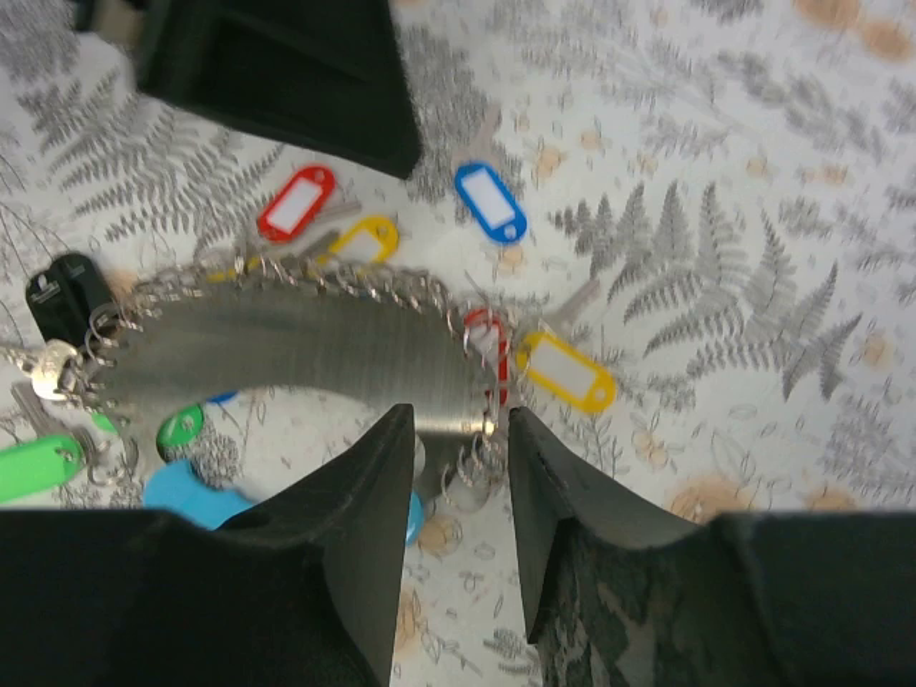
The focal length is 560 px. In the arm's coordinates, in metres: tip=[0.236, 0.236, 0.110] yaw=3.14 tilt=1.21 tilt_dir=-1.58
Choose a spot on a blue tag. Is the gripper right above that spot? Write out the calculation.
Blue tag: pixel (481, 189)
Where the gripper would land: (457, 469)
Gap right in the picture: about 0.012 m
Gap up in the picture: about 0.137 m
Picture right, in the arm's axes = (cos(yaw), sin(yaw)) = (cos(3.14), sin(3.14)) = (-1.000, 0.002)
Picture up, in the arm's axes = (-sin(yaw), cos(yaw)) = (-0.002, -1.000)
Move = gap right * picture right + gap up * picture up = 0.012 * (-1.000, 0.002) + 0.137 * (-0.002, -1.000) = (-0.012, -0.137) m
New position = tip + move = (0.236, 0.236) + (-0.012, -0.137) = (0.224, 0.099) m
Distance to move = sqrt((-0.012)^2 + (-0.137)^2) = 0.138 m
Lined up (within 0.02 m)? 0.138 >= 0.02, so no
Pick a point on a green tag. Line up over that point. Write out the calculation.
Green tag: pixel (43, 464)
Where the gripper would land: (457, 469)
Gap right in the picture: about -0.176 m
Gap up in the picture: about 0.001 m
Picture right, in the arm's axes = (cos(yaw), sin(yaw)) = (cos(3.14), sin(3.14)) = (-1.000, 0.002)
Picture up, in the arm's axes = (-sin(yaw), cos(yaw)) = (-0.002, -1.000)
Move = gap right * picture right + gap up * picture up = -0.176 * (-1.000, 0.002) + 0.001 * (-0.002, -1.000) = (0.176, -0.001) m
New position = tip + move = (0.236, 0.236) + (0.176, -0.001) = (0.412, 0.235) m
Distance to move = sqrt(0.176^2 + (-0.001)^2) = 0.176 m
Lined up already (within 0.02 m)? 0.176 >= 0.02, so no
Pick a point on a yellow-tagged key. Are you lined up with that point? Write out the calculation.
Yellow-tagged key: pixel (554, 364)
Where the gripper would land: (457, 469)
Gap right in the picture: about 0.044 m
Gap up in the picture: about 0.047 m
Picture right, in the arm's axes = (cos(yaw), sin(yaw)) = (cos(3.14), sin(3.14)) = (-1.000, 0.002)
Picture up, in the arm's axes = (-sin(yaw), cos(yaw)) = (-0.002, -1.000)
Move = gap right * picture right + gap up * picture up = 0.044 * (-1.000, 0.002) + 0.047 * (-0.002, -1.000) = (-0.044, -0.047) m
New position = tip + move = (0.236, 0.236) + (-0.044, -0.047) = (0.192, 0.189) m
Distance to move = sqrt((-0.044)^2 + (-0.047)^2) = 0.064 m
Lined up (within 0.02 m)? 0.064 >= 0.02, so no
